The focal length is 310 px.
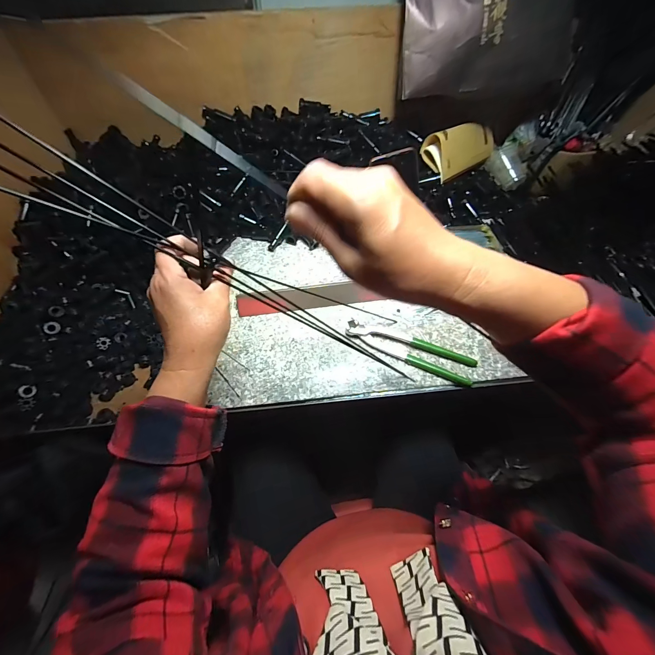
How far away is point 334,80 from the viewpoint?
0.625 m

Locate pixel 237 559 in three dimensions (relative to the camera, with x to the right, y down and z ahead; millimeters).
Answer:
(-133, 342, 452)

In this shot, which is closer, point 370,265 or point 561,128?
point 370,265

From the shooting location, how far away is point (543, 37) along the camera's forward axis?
0.490m

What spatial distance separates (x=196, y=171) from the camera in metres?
0.615

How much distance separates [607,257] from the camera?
505mm

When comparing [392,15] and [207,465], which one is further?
[392,15]

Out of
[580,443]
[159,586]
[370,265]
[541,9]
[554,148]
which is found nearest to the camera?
[370,265]

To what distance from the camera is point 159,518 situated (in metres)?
0.245

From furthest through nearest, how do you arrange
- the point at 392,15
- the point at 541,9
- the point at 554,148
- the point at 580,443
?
the point at 554,148, the point at 392,15, the point at 541,9, the point at 580,443

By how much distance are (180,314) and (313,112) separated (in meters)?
0.634

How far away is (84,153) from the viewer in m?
0.644

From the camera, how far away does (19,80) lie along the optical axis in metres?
0.576

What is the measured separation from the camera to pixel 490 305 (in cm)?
19.2

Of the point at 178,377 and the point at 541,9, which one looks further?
the point at 541,9

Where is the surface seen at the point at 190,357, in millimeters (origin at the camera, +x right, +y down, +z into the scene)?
(-116, 25, 261)

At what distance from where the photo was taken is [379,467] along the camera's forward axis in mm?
621

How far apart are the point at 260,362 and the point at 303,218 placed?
0.308 meters

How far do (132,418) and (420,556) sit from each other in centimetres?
27.9

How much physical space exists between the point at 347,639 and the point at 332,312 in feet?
1.306

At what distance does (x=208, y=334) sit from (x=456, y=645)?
0.886 feet

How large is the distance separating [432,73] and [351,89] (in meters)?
0.173

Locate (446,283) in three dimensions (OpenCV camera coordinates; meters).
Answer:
(0.073, -0.027, 0.189)
